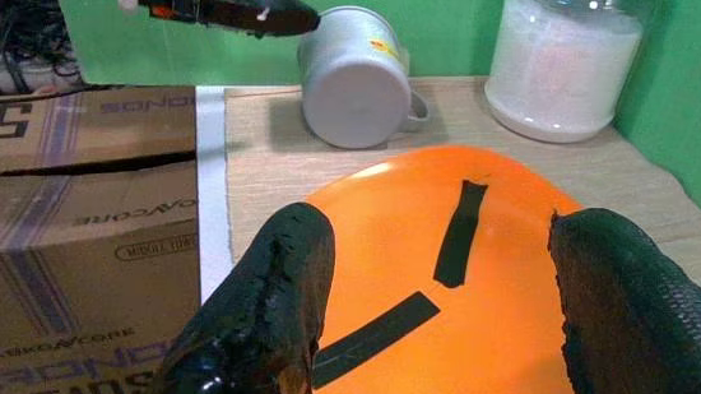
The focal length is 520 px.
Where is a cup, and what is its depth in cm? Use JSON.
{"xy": [361, 101], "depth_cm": 37.1}
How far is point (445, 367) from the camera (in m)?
0.253
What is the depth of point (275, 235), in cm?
8.6
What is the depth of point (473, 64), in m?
0.492
